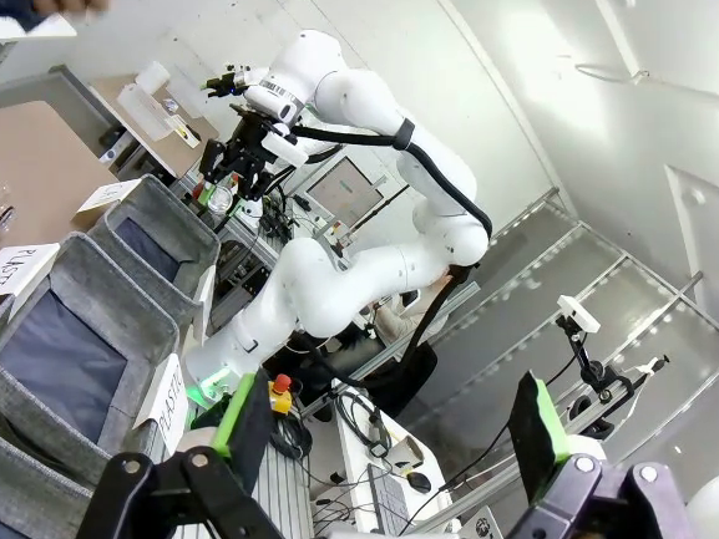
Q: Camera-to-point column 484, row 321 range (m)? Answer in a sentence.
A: As far as I can tell, point column 484, row 321 is 3.86 metres from the camera.
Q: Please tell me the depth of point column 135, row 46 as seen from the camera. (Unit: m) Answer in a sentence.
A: Point column 135, row 46 is at a depth of 2.83 metres.
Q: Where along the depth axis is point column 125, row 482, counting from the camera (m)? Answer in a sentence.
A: Seen from the camera, point column 125, row 482 lies at a depth of 0.08 metres.
